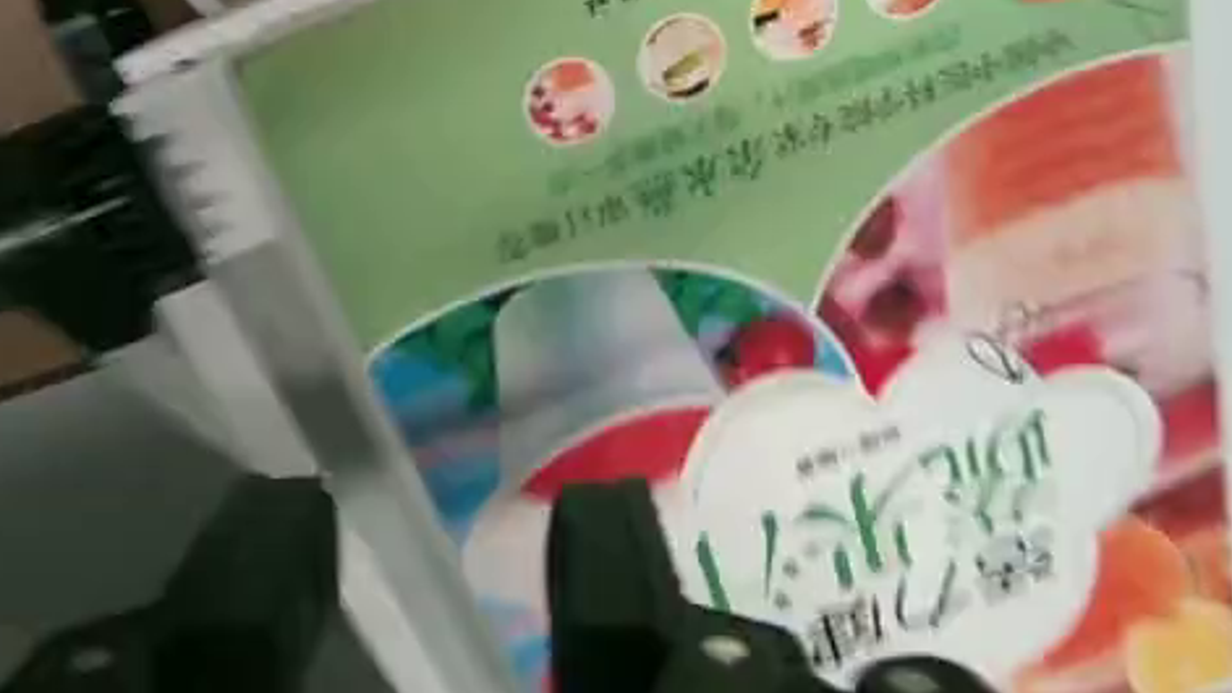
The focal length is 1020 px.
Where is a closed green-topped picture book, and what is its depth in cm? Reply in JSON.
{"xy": [712, 64], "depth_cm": 18.4}
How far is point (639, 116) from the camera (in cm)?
18.6
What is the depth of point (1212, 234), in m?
0.23
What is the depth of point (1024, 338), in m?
0.21
